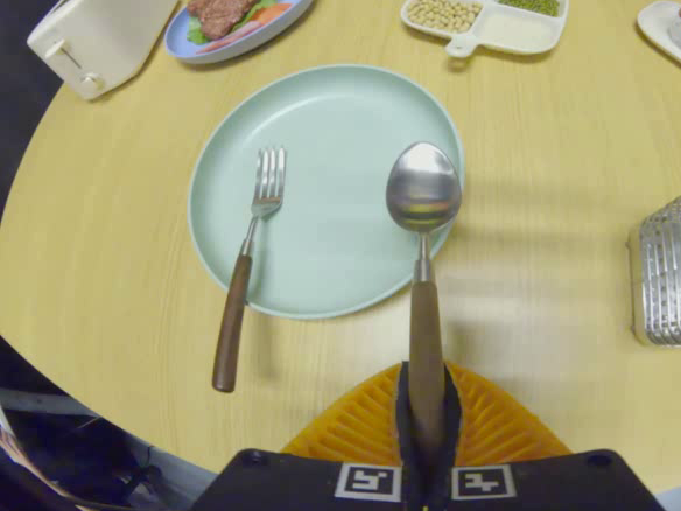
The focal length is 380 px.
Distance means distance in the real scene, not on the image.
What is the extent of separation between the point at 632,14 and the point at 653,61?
102 mm

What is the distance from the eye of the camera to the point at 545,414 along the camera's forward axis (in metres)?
0.200

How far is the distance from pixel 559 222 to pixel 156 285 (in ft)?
1.068

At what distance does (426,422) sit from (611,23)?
0.449 m

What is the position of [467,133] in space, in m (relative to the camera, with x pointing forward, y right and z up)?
(0.262, 0.095, 0.107)

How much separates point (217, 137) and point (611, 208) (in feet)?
1.029

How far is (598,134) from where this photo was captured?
0.750 feet

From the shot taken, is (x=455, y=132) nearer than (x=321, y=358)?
Yes

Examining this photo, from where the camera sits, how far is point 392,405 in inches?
4.49

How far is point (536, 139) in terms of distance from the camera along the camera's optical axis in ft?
0.801

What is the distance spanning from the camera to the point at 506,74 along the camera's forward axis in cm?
26.6

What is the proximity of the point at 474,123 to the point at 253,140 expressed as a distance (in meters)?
0.183

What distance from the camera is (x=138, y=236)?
12.59 inches

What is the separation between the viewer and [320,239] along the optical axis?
266 millimetres

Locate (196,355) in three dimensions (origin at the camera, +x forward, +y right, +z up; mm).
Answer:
(275, -119, -92)

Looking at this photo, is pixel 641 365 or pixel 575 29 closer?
pixel 641 365

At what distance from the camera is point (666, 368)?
175 millimetres

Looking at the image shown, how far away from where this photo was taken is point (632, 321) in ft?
0.637

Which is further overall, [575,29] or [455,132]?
[575,29]

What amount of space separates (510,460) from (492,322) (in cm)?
16.0

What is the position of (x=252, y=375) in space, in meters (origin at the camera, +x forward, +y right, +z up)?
(0.260, -0.069, -0.101)
